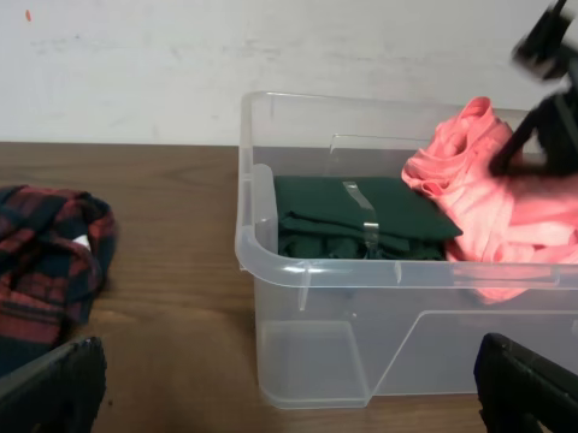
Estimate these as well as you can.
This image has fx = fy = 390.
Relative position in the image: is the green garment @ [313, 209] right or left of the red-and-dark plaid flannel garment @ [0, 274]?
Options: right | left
right
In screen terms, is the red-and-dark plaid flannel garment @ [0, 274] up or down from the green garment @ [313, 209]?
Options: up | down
down
